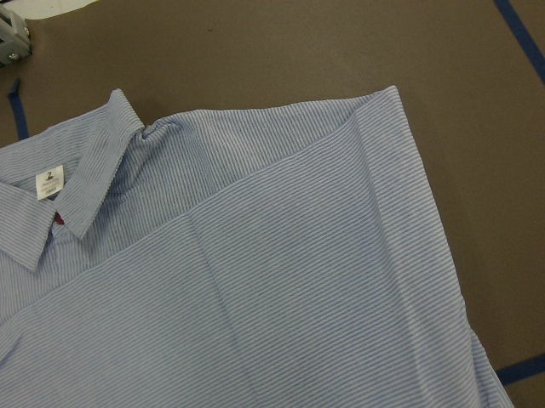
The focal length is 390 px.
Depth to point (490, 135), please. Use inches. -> Depth: 10.9 in.
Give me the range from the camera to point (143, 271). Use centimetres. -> Roughly 29.4 cm from the viewpoint.
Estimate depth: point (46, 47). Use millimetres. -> It's 355 mm away.
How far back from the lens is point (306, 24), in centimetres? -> It's roughly 31.9 cm from the lens.
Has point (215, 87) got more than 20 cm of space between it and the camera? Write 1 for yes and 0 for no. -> 1
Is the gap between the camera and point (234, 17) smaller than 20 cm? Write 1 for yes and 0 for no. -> 0
